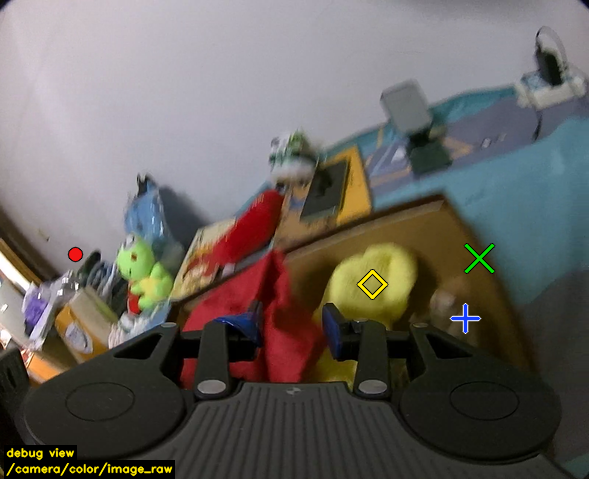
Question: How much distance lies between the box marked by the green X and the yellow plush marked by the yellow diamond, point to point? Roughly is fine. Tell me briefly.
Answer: About 10 cm apart.

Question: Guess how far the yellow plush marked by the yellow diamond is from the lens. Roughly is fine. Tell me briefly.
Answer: Around 23 cm.

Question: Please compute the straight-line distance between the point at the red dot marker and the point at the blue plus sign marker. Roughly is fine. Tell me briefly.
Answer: 158 cm

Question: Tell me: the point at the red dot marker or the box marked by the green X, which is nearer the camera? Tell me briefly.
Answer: The box marked by the green X, it seems.

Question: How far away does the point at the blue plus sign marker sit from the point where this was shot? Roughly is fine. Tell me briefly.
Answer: 17 cm or so.

